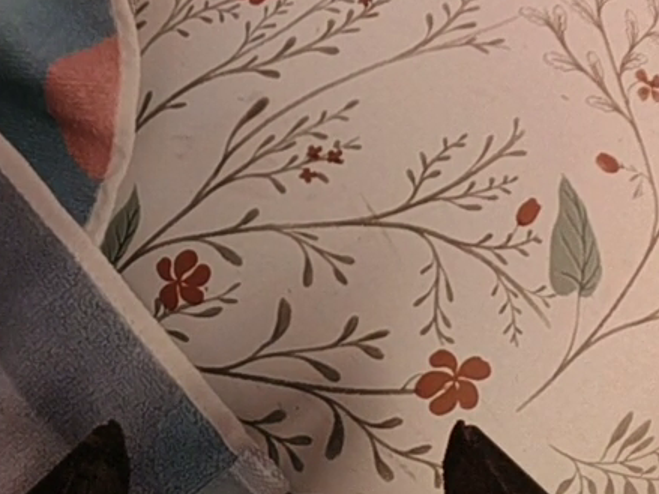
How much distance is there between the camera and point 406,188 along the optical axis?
13.4 centimetres

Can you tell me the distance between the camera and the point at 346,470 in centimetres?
12.7

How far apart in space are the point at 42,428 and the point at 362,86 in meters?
0.12

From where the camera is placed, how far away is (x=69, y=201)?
12.6cm

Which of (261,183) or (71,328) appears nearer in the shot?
(71,328)

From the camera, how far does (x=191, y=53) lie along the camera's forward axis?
137 millimetres

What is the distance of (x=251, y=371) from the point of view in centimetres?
12.9

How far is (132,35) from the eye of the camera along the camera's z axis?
0.13 m

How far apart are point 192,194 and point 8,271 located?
5.3 cm

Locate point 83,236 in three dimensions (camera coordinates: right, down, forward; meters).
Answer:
(-0.060, -0.002, 0.116)

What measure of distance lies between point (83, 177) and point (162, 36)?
0.161 feet

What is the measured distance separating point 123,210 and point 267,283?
45 mm

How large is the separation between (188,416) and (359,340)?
48 millimetres

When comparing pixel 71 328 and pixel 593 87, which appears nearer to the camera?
pixel 71 328

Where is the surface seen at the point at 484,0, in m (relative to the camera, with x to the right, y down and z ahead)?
(0.049, -0.073, 0.139)

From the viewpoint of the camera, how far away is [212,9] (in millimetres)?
139

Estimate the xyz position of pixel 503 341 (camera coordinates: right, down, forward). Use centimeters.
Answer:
(4.6, 2.5, 13.0)

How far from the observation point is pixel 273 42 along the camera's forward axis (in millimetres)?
138

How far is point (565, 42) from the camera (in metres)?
0.14

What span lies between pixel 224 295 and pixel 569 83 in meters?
0.12
